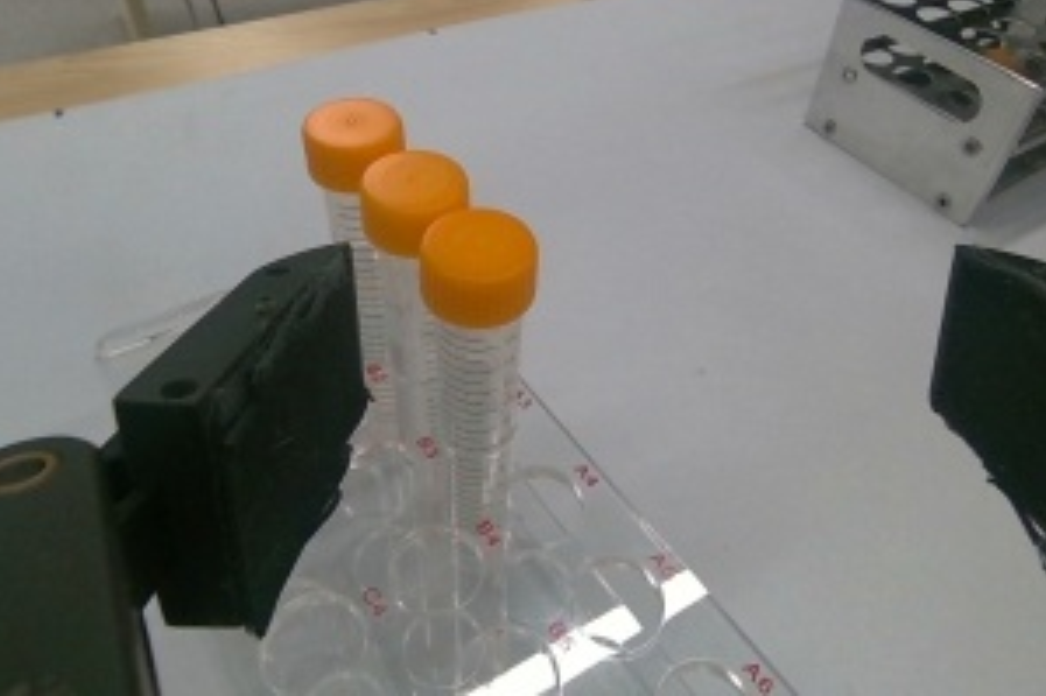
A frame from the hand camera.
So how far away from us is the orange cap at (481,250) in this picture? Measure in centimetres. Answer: 13.1
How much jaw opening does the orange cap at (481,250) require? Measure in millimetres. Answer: 20
